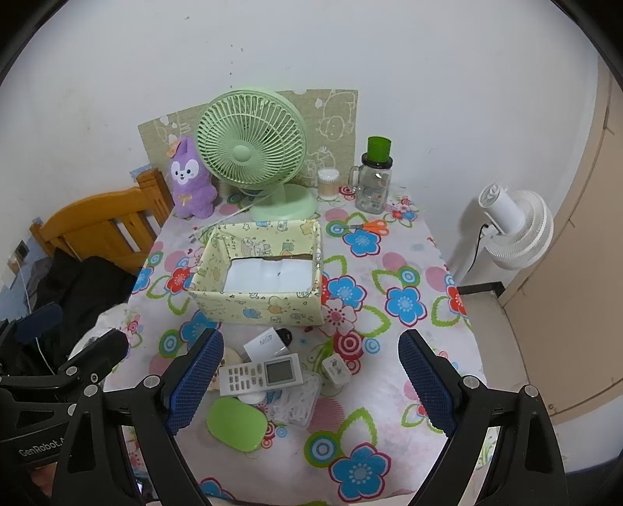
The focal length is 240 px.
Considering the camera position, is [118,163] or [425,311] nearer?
[425,311]

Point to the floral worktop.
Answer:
(409, 272)

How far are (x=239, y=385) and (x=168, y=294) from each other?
0.275 metres

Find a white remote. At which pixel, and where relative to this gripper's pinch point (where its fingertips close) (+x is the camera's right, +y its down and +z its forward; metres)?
[261, 374], offset (-0.067, 0.111, 0.169)

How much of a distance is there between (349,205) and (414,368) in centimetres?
55.4

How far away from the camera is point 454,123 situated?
19.83 inches

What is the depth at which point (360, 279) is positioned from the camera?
0.451m

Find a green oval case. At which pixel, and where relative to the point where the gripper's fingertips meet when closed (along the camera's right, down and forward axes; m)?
(236, 424), offset (-0.107, 0.193, 0.153)

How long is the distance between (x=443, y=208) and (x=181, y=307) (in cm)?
84.8

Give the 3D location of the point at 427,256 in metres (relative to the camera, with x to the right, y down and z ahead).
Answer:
(0.258, -0.022, 0.480)

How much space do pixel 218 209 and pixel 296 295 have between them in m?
0.436

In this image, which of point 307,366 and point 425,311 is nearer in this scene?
point 307,366

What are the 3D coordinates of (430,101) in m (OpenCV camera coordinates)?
(0.322, -0.438, 0.465)

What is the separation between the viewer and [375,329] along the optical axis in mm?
381

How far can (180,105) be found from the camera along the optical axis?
17.55 inches

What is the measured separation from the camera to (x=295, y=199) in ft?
1.935

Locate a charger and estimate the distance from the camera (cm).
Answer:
(336, 369), 30.2 cm

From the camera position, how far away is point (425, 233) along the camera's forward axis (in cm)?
52.8

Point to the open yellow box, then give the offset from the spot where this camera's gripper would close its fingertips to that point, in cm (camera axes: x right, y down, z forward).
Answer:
(256, 307), offset (-7.8, 2.3, 21.1)

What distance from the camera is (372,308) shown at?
0.408 metres

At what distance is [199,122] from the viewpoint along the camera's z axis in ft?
1.129
